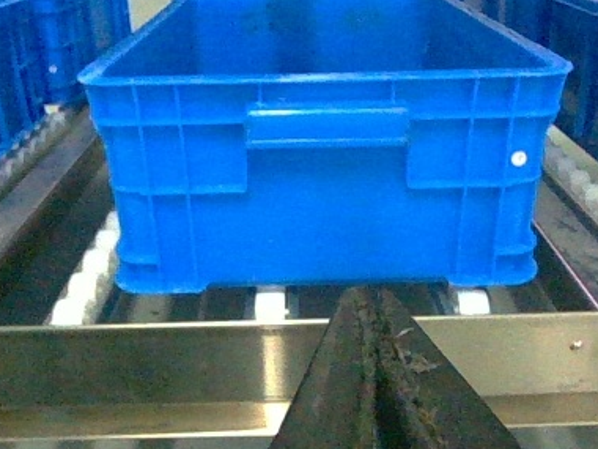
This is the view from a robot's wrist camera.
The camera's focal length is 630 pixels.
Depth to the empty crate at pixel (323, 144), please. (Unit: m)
0.396 m.
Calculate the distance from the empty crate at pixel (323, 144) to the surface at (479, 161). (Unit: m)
0.110 m.
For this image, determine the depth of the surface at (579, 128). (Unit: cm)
71.1 cm.
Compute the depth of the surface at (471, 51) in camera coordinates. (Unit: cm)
62.1 cm.
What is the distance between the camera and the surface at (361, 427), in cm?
7.5 cm.
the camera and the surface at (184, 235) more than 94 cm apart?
No.
